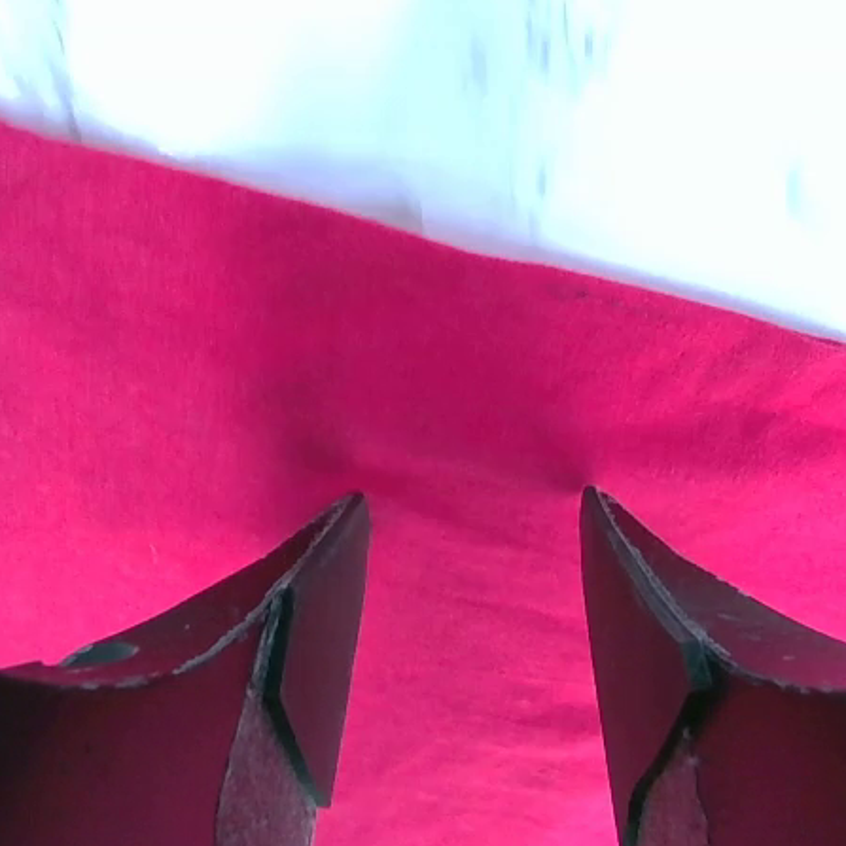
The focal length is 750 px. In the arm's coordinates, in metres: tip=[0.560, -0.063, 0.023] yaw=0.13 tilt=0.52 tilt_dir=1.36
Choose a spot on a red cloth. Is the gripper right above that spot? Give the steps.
Red cloth: at (133, 364)
Where the gripper would land: (462, 488)
Offset right in the picture ~ -0.059 m
Offset up in the picture ~ 0.034 m
Picture right, in the arm's axes = (cos(yaw), sin(yaw)) = (cos(0.13), sin(0.13)) = (0.992, 0.130)
Picture up, in the arm's axes = (-sin(yaw), cos(yaw)) = (-0.130, 0.992)
Move = offset right * picture right + offset up * picture up = -0.059 * (0.992, 0.130) + 0.034 * (-0.130, 0.992) = (-0.063, 0.026) m
Target = tip + move = (0.560, -0.063) + (-0.063, 0.026) = (0.497, -0.037) m
Distance to move = sqrt((-0.063)**2 + 0.026**2) = 0.068 m
Lined up (within 0.02 m)? 0.068 >= 0.02, so no
